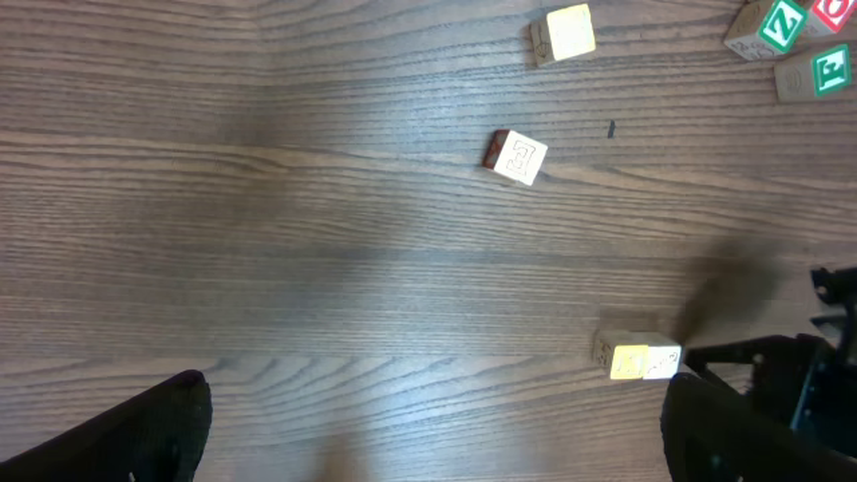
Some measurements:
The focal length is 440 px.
Prompt: What gripper opening do I need for the small yellow-and-cream wooden letter cube at pixel (x=638, y=355)? (Unit: cm) Answer in a sentence.
Response: The estimated width of the small yellow-and-cream wooden letter cube at pixel (x=638, y=355) is 3.7 centimetres.

Prompt: How far into the scene is the small yellow-and-cream wooden letter cube at pixel (x=638, y=355), counting from the camera? (Unit: cm) Answer in a sentence.
Response: The camera sees the small yellow-and-cream wooden letter cube at pixel (x=638, y=355) at a depth of 35.2 centimetres.

